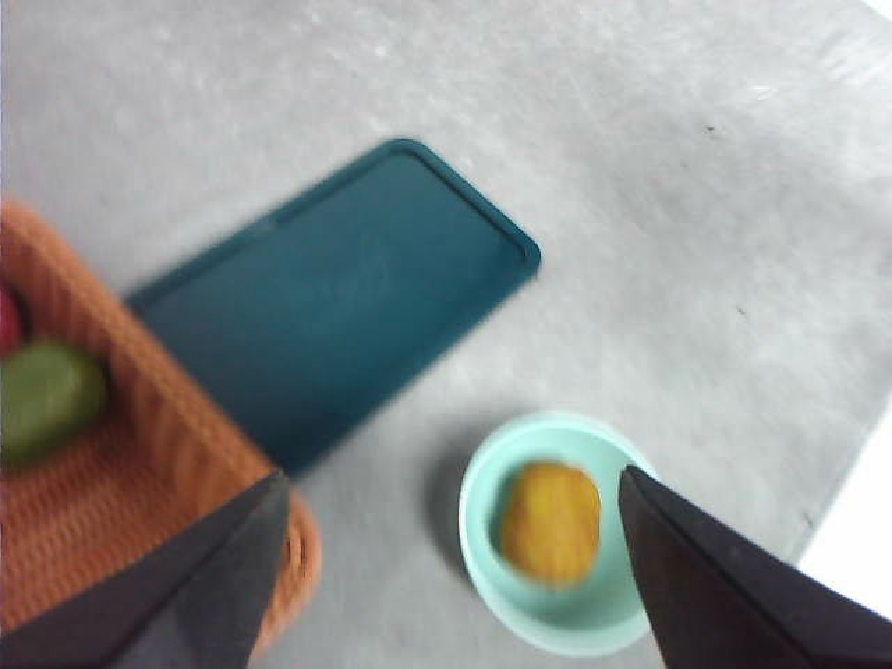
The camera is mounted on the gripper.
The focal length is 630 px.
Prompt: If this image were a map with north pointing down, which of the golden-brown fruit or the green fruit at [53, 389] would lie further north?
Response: the golden-brown fruit

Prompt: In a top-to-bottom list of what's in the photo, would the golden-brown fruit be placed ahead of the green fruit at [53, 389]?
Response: no

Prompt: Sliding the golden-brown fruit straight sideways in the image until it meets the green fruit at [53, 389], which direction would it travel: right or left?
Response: left

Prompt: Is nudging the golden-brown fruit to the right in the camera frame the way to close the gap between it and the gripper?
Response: no

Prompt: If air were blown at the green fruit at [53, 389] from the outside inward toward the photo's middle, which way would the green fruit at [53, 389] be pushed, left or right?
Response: right

